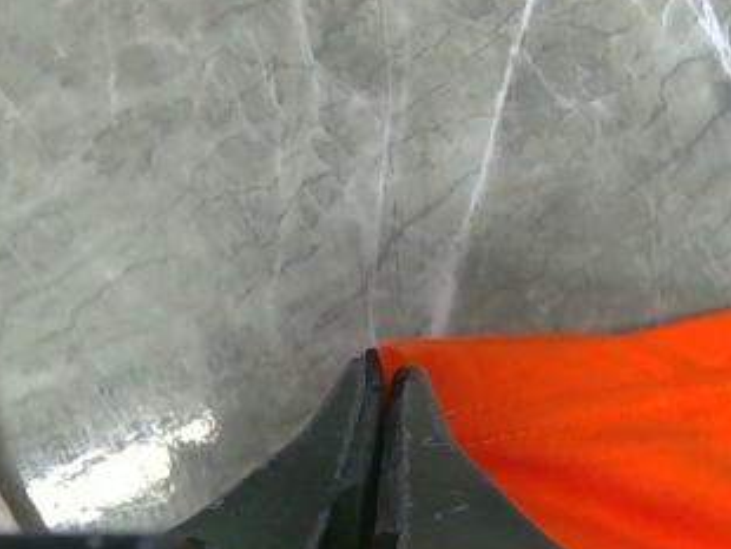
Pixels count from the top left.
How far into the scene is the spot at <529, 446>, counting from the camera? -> 8in
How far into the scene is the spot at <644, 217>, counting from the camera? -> 9in
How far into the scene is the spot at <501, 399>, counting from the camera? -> 8in
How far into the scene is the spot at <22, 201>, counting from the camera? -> 9in
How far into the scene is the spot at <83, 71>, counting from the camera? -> 9in
